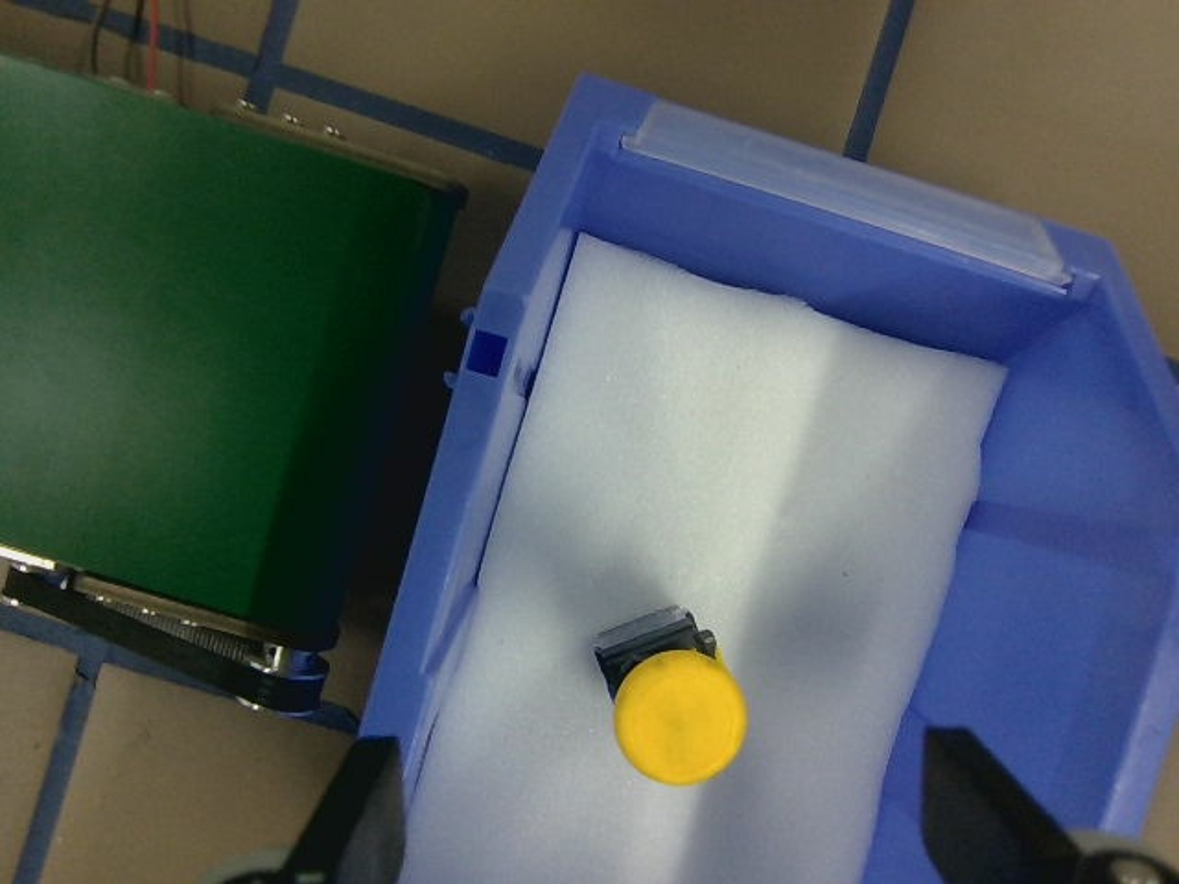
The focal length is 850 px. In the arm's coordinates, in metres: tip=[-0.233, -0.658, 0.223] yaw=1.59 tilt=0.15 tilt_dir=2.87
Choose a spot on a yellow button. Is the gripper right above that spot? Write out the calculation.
Yellow button: at (682, 719)
Where the gripper would land: (611, 626)
Offset right in the image: about 0.019 m
Offset up in the image: about -0.021 m
Image right, in the arm's axes = (cos(yaw), sin(yaw)) = (cos(1.59), sin(1.59)) = (-0.019, 1.000)
Image up, in the arm's axes = (-sin(yaw), cos(yaw)) = (-1.000, -0.019)
Move = offset right * image right + offset up * image up = 0.019 * (-0.019, 1.000) + (-0.021) * (-1.000, -0.019) = (0.021, 0.019) m
New position = tip + move = (-0.233, -0.658) + (0.021, 0.019) = (-0.212, -0.639) m
Length of the move = sqrt(0.021^2 + 0.019^2) = 0.028 m
Lined up (within 0.02 m)? 0.028 >= 0.02, so no
